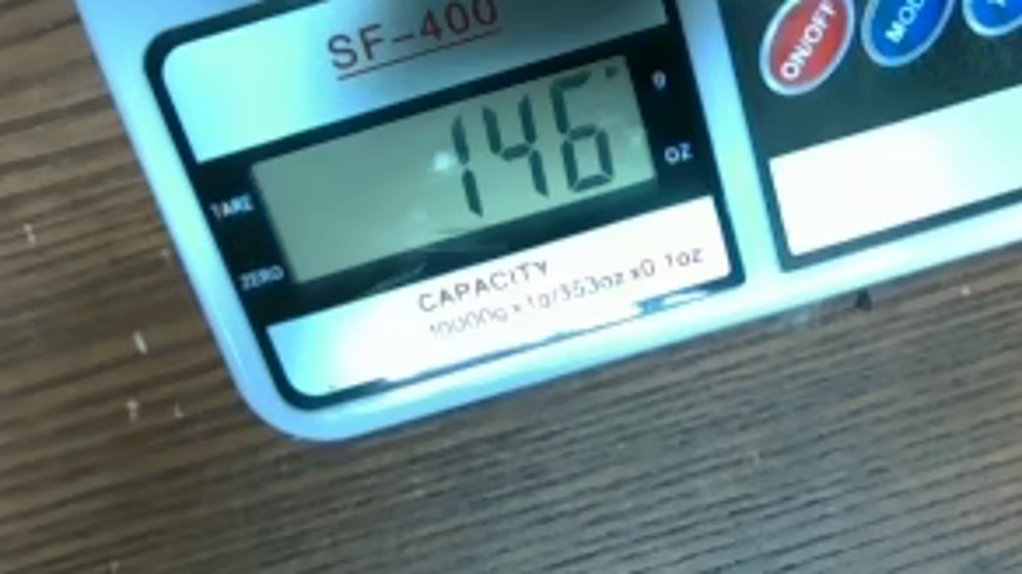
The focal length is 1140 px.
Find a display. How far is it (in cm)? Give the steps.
Position in the image: (519, 152)
Edge pixels: (276, 228), (640, 113)
Size in pixels = sqrt((640 - 276)^2 + (228 - 113)^2) = 382 px
True size ≈ 5.2 cm
Depth = focal length * true size / size in pixels = 1140 * 5.2 / 382 = 15.5 cm
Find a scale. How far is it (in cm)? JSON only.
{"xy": [568, 103], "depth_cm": 15.4}
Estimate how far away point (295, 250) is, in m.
0.157
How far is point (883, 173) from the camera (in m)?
0.161
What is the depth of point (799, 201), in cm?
16.2
